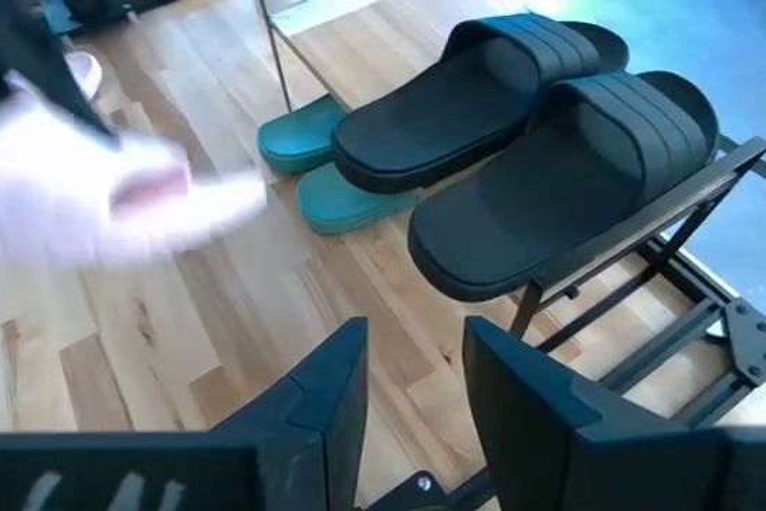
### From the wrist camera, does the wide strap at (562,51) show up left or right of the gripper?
Right.

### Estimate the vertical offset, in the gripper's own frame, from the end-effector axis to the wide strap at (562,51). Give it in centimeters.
Up: 7.9cm.

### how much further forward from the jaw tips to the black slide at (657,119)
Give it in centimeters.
Roughly 19.6cm.

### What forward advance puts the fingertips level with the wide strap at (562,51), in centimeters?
Roughly 26.0cm.

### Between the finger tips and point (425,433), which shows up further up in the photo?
The finger tips.

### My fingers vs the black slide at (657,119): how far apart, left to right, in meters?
Right: 0.162m.

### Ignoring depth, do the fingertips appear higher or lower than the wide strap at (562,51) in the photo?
Lower.

